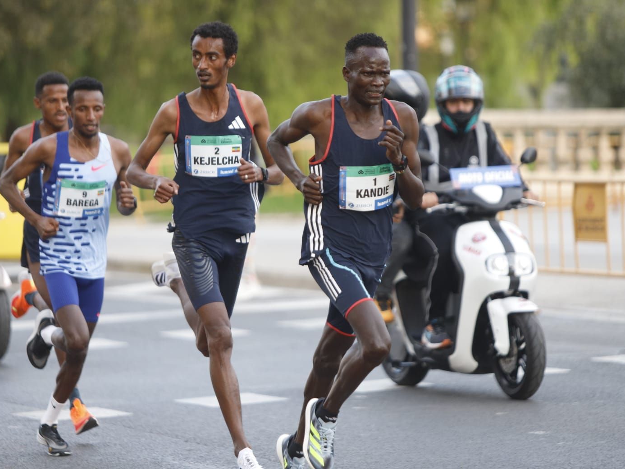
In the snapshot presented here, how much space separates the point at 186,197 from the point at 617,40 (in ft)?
150

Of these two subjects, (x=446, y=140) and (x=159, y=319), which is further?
(x=159, y=319)

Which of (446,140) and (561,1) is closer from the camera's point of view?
(446,140)

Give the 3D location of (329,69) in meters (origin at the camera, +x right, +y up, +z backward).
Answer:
(0.40, 3.91, -57.97)

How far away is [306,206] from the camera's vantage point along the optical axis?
1132 cm

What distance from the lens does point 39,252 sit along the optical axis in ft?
45.0

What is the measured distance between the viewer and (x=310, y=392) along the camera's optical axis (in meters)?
11.3

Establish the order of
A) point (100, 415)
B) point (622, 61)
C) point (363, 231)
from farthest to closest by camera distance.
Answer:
point (622, 61) → point (100, 415) → point (363, 231)

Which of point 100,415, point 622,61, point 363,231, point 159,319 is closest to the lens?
point 363,231

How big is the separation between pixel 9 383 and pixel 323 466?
22.0 feet

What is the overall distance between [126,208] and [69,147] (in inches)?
24.6

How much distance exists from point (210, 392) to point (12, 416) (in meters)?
1.83

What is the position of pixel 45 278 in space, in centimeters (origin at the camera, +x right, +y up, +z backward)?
(-144, -24, -1312)

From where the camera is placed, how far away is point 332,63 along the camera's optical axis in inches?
2292

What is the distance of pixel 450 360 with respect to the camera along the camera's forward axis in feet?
50.3

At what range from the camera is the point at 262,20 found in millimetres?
55275

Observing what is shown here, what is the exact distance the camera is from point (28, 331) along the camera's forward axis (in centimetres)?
2217

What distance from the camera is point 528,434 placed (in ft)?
43.0

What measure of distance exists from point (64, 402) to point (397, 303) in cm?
379

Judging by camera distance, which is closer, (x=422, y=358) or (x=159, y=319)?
(x=422, y=358)

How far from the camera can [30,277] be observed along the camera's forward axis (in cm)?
1683

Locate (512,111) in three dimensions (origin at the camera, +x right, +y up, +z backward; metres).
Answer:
(4.38, 2.70, -53.46)

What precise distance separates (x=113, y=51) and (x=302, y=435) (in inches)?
1711
